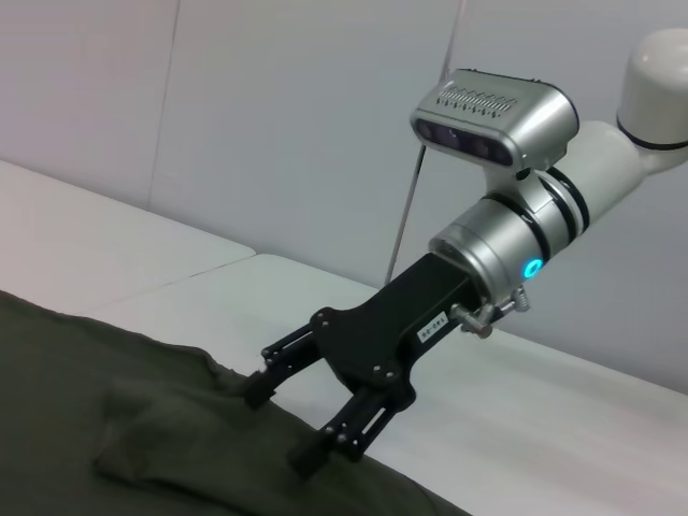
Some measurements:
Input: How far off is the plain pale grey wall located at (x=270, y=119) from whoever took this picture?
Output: approx. 89.2 cm
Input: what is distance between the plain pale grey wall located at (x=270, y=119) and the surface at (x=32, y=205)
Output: approx. 33.2 cm
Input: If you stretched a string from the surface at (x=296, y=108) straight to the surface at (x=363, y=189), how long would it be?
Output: approx. 14.3 cm
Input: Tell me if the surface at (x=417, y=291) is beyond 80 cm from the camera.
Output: no
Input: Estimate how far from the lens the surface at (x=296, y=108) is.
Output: approx. 87.7 cm
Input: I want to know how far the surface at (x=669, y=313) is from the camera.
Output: approx. 77.6 cm
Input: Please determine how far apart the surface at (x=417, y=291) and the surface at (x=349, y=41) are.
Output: approx. 51.6 cm
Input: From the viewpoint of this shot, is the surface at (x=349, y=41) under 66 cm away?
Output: no
